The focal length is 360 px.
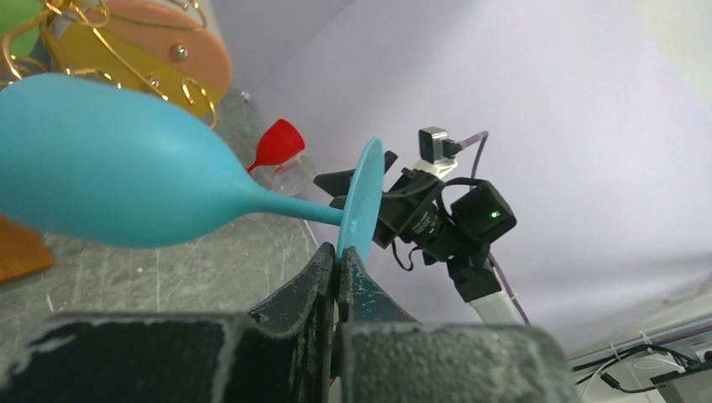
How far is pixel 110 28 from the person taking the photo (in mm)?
477

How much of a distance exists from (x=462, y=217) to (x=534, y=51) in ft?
1.790

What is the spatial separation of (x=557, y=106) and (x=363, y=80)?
0.466m

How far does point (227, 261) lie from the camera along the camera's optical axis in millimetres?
680

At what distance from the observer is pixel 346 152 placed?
0.982 metres

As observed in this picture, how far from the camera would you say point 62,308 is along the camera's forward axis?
1.408ft

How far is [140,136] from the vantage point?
149 millimetres

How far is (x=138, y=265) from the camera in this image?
53.3cm

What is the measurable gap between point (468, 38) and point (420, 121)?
0.714 feet

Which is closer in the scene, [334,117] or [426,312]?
[426,312]

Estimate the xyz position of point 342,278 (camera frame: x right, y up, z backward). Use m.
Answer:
(-0.003, -0.021, -0.103)

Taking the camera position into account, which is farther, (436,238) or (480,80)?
(480,80)

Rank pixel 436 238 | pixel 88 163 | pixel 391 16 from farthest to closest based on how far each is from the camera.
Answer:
pixel 391 16
pixel 436 238
pixel 88 163

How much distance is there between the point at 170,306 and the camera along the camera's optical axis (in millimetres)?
540

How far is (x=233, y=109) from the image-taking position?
0.974 metres

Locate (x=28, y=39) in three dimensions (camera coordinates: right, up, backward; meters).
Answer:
(-0.314, 0.159, -0.346)

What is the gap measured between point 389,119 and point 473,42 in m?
0.264
